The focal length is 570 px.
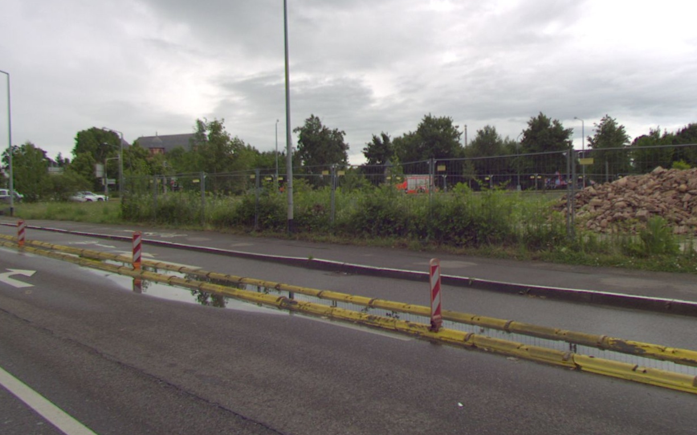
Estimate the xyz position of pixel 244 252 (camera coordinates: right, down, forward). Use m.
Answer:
(-2.50, 0.82, 14.14)

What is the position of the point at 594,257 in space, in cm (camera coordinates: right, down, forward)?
(433, 68, 974)

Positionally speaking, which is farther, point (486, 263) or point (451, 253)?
point (451, 253)

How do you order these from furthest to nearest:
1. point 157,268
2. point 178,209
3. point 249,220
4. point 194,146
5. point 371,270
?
point 194,146
point 178,209
point 249,220
point 157,268
point 371,270

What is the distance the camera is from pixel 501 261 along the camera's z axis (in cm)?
1064

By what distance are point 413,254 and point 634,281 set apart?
16.3ft

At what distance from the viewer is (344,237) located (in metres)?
15.2

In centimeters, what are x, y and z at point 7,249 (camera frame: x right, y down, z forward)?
(-942, 82, 1669)

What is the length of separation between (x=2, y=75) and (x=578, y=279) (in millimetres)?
36585

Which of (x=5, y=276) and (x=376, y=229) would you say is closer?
(x=5, y=276)

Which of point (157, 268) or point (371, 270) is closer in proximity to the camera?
point (371, 270)

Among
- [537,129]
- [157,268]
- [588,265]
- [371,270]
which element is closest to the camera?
[588,265]

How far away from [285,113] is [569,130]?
61.8 meters

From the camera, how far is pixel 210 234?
18.9 m

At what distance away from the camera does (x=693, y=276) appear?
8.17 metres

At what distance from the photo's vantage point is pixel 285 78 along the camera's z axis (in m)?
15.9

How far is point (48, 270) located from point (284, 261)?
4.61 meters

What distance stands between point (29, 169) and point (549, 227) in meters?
59.0

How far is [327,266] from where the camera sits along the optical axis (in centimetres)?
1142

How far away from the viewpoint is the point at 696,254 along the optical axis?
8823 millimetres

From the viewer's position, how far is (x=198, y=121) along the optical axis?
33.0 m

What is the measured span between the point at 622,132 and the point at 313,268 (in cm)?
7244

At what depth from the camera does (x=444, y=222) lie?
12.7 meters
